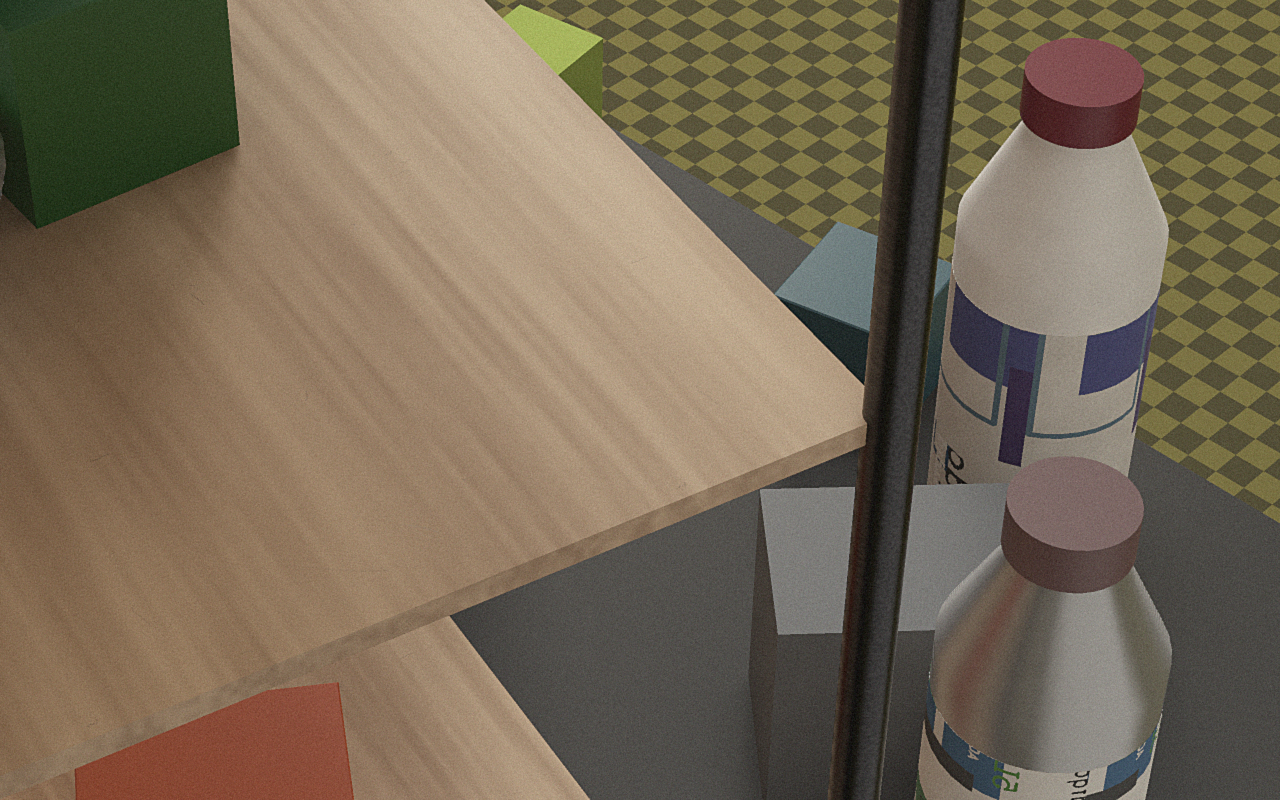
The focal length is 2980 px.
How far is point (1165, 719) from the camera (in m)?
0.80
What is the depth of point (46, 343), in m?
0.57
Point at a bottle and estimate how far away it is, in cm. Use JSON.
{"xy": [1053, 278], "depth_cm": 76.1}
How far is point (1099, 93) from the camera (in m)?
0.74
